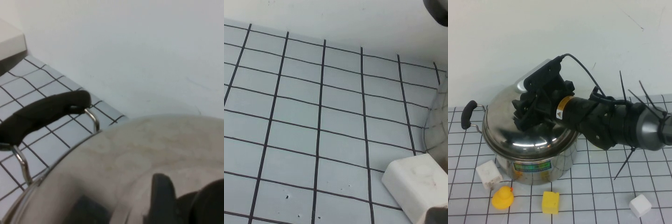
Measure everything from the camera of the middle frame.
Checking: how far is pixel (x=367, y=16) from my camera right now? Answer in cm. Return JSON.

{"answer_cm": 62.6}

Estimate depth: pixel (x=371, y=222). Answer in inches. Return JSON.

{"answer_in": 16.2}

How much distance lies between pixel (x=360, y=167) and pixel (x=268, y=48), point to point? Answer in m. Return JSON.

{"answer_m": 0.228}

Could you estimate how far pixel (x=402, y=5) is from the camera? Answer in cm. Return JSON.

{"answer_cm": 61.8}

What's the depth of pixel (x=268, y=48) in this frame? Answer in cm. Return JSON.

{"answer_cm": 59.3}

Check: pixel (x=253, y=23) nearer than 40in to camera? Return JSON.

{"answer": true}

